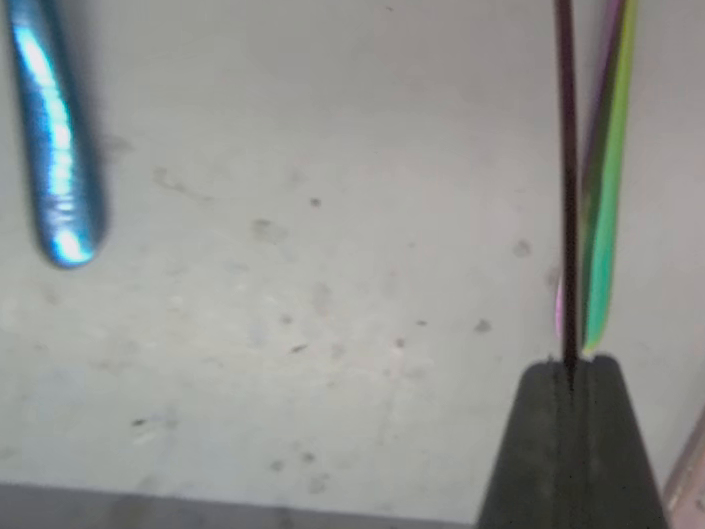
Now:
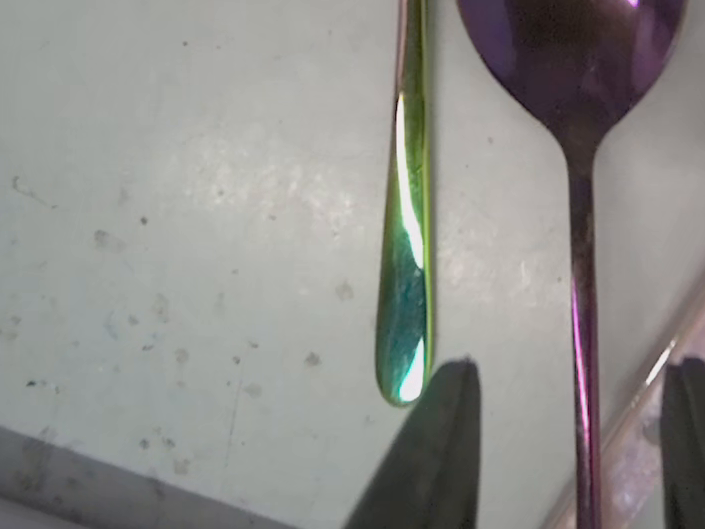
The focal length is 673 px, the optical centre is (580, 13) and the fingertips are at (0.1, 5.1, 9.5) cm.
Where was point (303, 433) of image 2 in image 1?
[464, 411]
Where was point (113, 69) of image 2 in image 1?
[302, 40]
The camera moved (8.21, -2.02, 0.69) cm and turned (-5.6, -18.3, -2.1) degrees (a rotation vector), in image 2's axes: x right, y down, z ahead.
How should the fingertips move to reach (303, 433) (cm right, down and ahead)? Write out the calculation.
Same point in image 1: (464, 411)
Lens distortion: small
Corrected for the turn = (464, 411) rotated by (5.6, 18.3, 2.1) degrees = (669, 324)
Shift in x = 669 - 303 = 366 px
Pixels from centre = 669 - 580 = 89 px
Depth = (focal length * move right - pixels from centre * move ahead) / shift = (673 * 8.21 - 89 * 0.69) / 366 = (5525.33 - 61.41) / 366 = 5463.92 / 366 = 14.9 cm
Right of the camera: about -6.1 cm
Down from the camera: about 8.7 cm
Offset = (right, down, depth) - fingertips = (-6.1, 8.7, 14.9) - (0.1, 5.1, 9.5) = (-6.2, 3.6, 5.4) cm
Would closing now pinch that exact spot? no
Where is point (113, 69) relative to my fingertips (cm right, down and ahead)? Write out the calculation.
Same point in image 1: (302, 40)
Lens distortion: small
Corrected for the turn = (302, 40) rotated by (5.6, 18.3, 2.1) degrees = (532, -32)
Shift in x = 532 - 113 = 419 px
Pixels from centre = 532 - 580 = -48 px
Depth = (focal length * move right - pixels from centre * move ahead) / shift = (673 * 8.21 - (-48) * 0.69) / 419 = (5525.33 - (-33.12)) / 419 = 5558.45 / 419 = 13.3 cm
Right of the camera = (x - centre x) * depth / focal length = (113 - 580) * 13.3 / 673 = -9.2 cm
Down from the camera = (y - centre y) * depth / focal length = (69 - 13) * 13.3 / 673 = 1.1 cm
Offset = (right, down, depth) - fingertips = (-9.2, 1.1, 13.3) - (0.1, 5.1, 9.5) = (-9.3, -4.0, 3.8) cm
Would closing now pinch that exact spot? no
